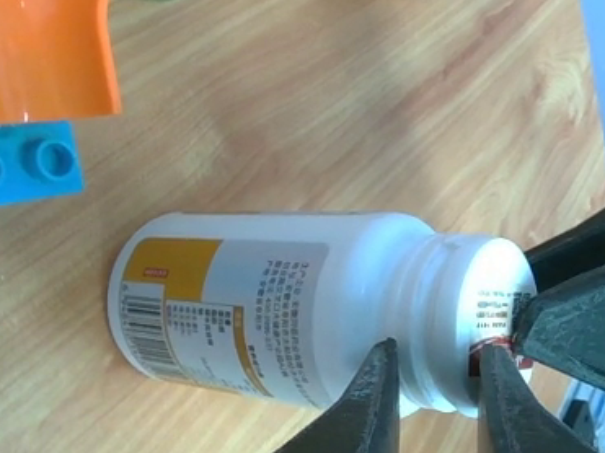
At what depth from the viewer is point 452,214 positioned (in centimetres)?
34.4

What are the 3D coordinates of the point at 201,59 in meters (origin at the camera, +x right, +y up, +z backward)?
(-0.029, 0.050, -0.227)

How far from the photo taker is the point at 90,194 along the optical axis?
20.0cm

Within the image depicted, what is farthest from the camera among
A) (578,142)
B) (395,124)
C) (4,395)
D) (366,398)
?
(578,142)

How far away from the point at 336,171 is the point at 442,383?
14.3 cm

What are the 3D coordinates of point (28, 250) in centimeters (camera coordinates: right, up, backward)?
(-6.5, -0.6, -18.7)

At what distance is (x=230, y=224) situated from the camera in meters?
0.189

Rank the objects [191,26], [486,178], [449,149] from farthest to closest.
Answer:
[486,178]
[449,149]
[191,26]

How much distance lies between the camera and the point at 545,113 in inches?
16.95

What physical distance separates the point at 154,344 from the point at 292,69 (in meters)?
0.114

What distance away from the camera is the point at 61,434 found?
0.631 feet

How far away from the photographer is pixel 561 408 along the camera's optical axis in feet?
1.521

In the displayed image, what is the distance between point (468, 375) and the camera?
141 millimetres

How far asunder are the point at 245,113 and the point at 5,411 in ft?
0.369

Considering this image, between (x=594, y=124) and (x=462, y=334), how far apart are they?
1.387ft

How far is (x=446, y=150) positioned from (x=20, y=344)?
0.704 ft

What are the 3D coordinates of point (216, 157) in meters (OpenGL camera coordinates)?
(-0.025, 0.021, -0.231)

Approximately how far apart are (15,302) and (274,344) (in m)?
0.066

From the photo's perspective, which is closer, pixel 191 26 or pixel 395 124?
pixel 191 26

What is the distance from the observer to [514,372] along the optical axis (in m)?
0.118

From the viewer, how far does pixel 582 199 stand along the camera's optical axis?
48.7 centimetres

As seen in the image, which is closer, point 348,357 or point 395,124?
point 348,357

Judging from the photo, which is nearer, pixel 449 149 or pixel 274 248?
pixel 274 248
